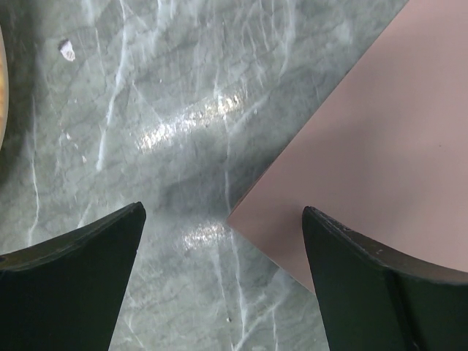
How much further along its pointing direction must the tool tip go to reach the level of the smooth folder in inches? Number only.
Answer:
1.0
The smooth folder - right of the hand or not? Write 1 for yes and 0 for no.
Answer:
1
